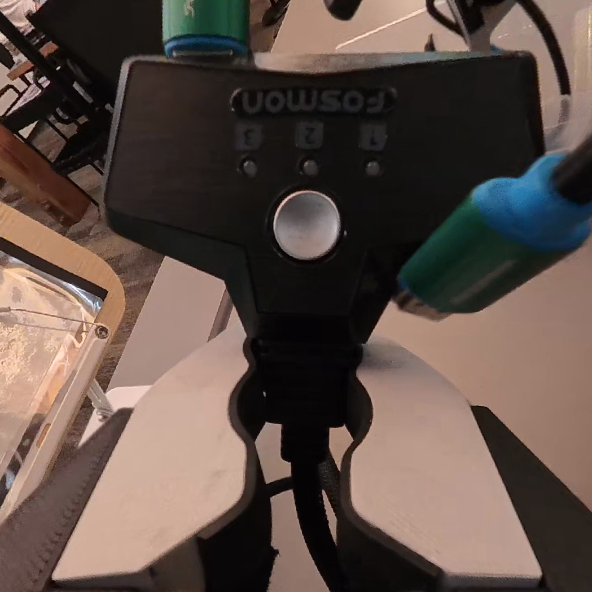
Along the viewing direction, how far away is the black HDMI switch at (319,167)?
Options: 6.5cm | 10.1cm | 15.5cm
=> 10.1cm
Please determine how far apart pixel (366,223) and the black HDMI switch at (319,167) are.
=> 1.6cm
Pixel (523,207): less than 10cm from camera?
Options: No | Yes
=> Yes
Where along the depth axis is pixel (28,120), counting from the camera?
Options: 488.0cm | 229.1cm
=> 229.1cm
